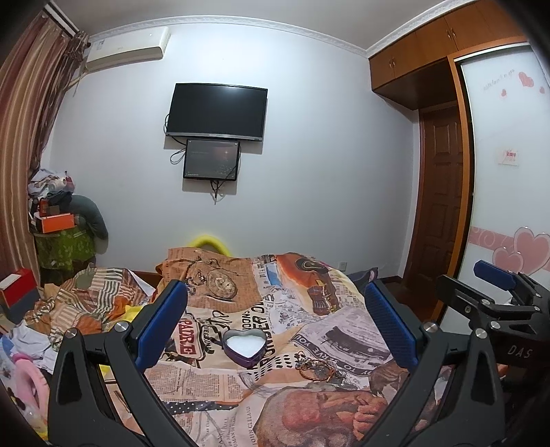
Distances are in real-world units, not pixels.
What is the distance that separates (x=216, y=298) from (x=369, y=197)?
5.524ft

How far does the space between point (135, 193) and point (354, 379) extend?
1722 millimetres

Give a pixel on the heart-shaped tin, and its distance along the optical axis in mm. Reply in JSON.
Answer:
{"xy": [245, 348], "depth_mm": 398}

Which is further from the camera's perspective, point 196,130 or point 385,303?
point 196,130

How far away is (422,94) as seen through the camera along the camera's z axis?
55.39 inches

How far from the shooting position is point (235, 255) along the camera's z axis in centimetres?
165.2

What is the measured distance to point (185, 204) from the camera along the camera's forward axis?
4.890 feet

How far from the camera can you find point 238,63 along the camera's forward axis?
1375 millimetres

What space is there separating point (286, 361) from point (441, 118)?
2.438 m

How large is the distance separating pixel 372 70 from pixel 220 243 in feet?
7.434

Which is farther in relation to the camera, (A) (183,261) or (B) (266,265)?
(B) (266,265)

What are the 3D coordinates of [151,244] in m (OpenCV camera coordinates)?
(-0.990, 0.180, 1.467)

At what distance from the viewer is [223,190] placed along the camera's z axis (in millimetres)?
1546

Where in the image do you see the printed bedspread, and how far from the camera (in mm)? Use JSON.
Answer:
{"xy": [344, 327], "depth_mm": 491}

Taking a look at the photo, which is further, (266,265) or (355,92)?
(355,92)

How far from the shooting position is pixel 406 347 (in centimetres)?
6.1

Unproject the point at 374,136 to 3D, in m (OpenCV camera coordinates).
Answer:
(0.966, -0.829, 1.783)

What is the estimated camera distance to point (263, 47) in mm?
1388

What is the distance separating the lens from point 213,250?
1567 mm
